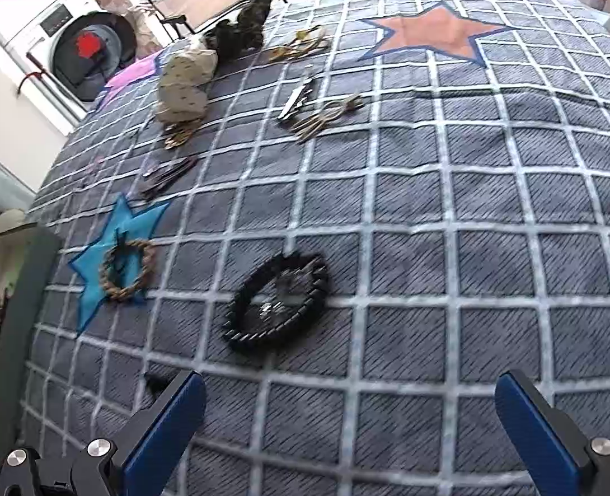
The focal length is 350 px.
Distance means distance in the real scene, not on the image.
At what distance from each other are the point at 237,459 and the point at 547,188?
0.697ft

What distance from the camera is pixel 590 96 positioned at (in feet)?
0.557

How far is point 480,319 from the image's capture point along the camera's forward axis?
135mm

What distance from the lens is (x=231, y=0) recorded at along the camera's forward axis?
52.63 inches

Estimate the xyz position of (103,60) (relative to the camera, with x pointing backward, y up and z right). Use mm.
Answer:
(-1414, 1010, -1104)

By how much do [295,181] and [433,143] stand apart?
0.087 m

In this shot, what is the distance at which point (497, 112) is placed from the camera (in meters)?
0.186

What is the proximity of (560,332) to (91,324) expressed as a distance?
0.296m

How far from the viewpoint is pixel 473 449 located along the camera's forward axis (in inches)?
4.30

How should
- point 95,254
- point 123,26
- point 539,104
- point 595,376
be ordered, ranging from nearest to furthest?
point 595,376, point 539,104, point 95,254, point 123,26

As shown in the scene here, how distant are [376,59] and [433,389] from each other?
0.827ft

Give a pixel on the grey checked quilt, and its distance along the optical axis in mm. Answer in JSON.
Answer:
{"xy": [470, 241], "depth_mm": 152}

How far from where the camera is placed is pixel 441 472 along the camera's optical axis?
10.9 cm

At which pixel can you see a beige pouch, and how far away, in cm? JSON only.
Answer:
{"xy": [185, 87], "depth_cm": 28.0}

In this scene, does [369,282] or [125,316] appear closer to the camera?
[369,282]

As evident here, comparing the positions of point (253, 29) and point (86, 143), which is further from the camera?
point (86, 143)

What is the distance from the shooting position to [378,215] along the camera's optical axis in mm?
177

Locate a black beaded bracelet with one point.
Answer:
(277, 303)

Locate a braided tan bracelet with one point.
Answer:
(126, 270)

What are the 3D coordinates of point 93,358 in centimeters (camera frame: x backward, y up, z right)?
(-20.6, -7.4, -15.5)

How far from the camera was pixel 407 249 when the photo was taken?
164 millimetres
